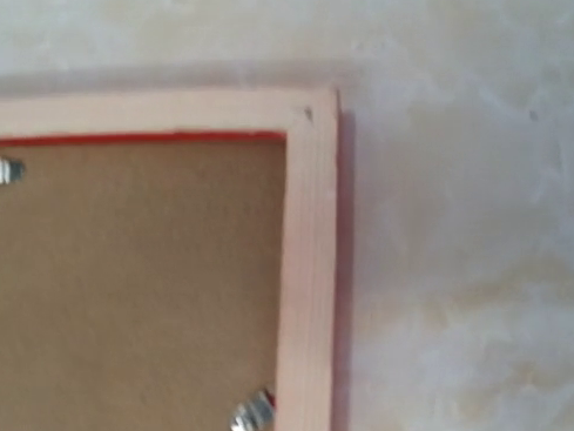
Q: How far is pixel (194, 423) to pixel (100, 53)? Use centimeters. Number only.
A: 14.3
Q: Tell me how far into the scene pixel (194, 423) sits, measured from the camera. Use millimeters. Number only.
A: 177
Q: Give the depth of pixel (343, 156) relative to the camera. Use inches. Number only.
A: 7.9
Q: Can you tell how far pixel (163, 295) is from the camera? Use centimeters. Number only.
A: 18.8
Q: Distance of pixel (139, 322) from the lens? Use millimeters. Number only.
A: 187
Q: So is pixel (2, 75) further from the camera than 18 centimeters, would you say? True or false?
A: True.
